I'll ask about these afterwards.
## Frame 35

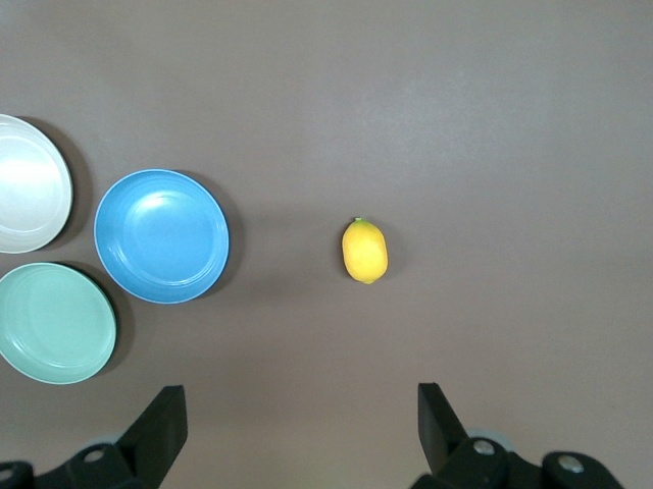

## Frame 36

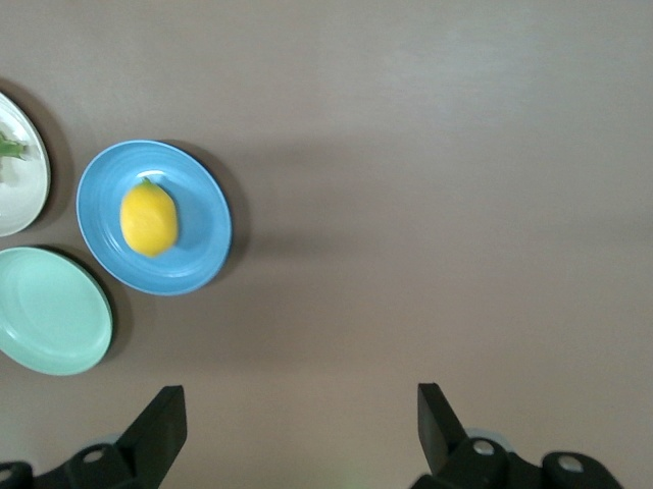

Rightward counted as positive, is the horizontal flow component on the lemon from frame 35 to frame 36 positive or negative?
negative
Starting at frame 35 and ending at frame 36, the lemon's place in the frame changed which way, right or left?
left
